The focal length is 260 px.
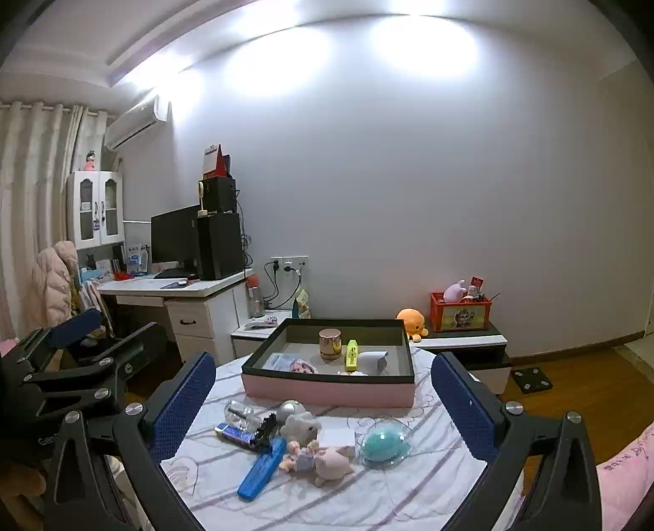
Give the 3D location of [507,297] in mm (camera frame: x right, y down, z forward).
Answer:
(1133, 185, 1324)

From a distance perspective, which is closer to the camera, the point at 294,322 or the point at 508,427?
the point at 508,427

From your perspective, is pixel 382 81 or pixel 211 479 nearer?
pixel 211 479

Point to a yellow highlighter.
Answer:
[351,354]

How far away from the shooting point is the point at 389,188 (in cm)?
138.6

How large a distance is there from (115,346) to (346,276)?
1440 millimetres

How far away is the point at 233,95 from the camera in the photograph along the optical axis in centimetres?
147.0

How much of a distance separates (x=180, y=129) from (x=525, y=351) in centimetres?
304.1

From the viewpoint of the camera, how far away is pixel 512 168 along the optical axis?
47.21 inches

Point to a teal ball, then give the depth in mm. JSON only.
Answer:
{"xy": [383, 444], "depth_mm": 242}

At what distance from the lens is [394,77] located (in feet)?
4.113

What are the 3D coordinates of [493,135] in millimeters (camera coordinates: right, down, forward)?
(1016, -808, 1191)

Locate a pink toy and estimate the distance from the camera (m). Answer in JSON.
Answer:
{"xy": [323, 457], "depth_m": 0.221}

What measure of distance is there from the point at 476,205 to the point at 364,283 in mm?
820

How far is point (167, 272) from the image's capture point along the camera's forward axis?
1.586 metres

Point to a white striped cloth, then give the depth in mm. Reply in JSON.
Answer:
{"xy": [369, 496], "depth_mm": 187}

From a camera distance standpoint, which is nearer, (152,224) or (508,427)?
(508,427)

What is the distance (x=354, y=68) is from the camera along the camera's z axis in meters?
1.289

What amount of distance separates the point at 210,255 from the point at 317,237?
625 mm

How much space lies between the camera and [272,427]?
0.980 ft

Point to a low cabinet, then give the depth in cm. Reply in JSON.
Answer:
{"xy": [457, 341], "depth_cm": 109.5}

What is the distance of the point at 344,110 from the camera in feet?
4.445

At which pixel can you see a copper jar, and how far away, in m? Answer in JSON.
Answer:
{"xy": [330, 344], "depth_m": 0.496}
